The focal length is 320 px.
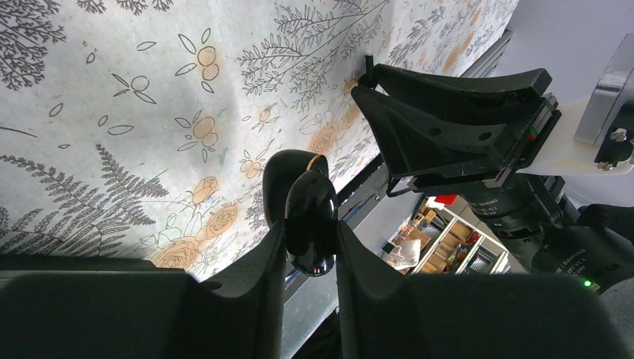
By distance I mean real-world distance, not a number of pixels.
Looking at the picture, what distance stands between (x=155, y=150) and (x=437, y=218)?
4627mm

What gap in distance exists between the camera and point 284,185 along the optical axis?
5.92 inches

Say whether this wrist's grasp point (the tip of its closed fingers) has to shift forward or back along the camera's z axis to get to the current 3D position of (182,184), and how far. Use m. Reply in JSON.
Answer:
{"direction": "forward", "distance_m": 0.027}

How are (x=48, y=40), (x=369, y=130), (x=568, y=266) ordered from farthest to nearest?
(x=369, y=130) → (x=568, y=266) → (x=48, y=40)

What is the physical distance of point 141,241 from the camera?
6.94 inches

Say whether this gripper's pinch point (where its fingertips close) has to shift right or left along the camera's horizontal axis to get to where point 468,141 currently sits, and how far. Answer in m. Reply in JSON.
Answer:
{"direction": "right", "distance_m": 0.092}

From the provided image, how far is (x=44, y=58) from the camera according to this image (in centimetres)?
9.9

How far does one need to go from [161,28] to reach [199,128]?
5.2 centimetres

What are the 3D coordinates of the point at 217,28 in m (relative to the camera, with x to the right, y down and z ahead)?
(-0.044, -0.067, 0.139)

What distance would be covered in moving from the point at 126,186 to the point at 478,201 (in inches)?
8.63

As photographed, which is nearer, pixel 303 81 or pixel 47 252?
pixel 47 252

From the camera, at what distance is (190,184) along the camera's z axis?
0.181 meters

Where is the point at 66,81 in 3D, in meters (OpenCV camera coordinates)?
(-0.085, -0.034, 0.107)

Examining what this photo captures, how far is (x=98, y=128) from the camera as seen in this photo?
0.406 feet

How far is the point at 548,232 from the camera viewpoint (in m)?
0.220

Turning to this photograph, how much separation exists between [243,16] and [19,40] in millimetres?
82

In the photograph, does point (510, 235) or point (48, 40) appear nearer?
point (48, 40)

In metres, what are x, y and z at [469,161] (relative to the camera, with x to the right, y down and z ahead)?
(0.093, -0.013, 0.197)

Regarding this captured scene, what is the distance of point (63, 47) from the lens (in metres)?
0.101

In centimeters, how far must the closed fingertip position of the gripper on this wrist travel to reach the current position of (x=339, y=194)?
24.2

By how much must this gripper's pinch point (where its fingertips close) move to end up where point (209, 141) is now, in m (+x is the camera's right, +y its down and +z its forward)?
(-0.057, -0.041, 0.025)

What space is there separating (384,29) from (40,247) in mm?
250

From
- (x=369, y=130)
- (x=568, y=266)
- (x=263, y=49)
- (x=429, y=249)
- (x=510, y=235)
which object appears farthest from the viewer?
(x=429, y=249)

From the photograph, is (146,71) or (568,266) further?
(568,266)

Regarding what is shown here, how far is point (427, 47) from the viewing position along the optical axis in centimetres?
33.7

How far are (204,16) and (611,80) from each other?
17.8 cm

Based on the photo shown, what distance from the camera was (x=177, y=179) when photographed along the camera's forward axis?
17.1cm
